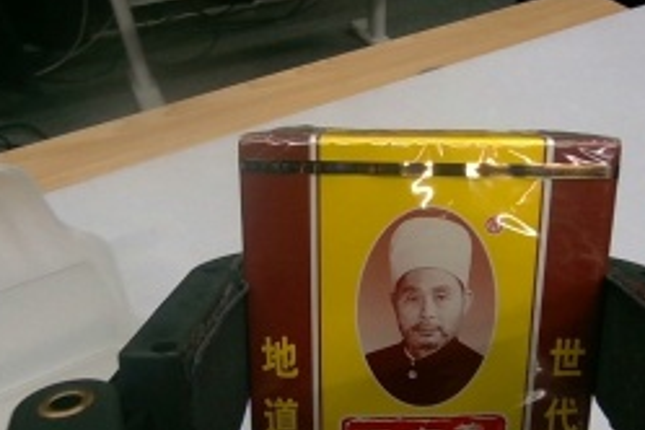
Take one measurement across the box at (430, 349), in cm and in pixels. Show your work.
True size ~ 5.6 cm
Endpoints: (252, 349), (591, 349)
Apparent size = 591 - 252 = 339 px
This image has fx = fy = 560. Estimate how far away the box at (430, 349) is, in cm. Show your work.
Depth = focal length * true size / apparent size = 560 * 5.6 / 339 = 9.3 cm
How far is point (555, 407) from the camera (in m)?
0.095
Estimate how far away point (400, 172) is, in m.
0.086
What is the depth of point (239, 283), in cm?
9.2
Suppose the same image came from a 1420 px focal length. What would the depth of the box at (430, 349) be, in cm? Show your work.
Depth = focal length * true size / apparent size = 1420 * 5.6 / 339 = 23.5 cm
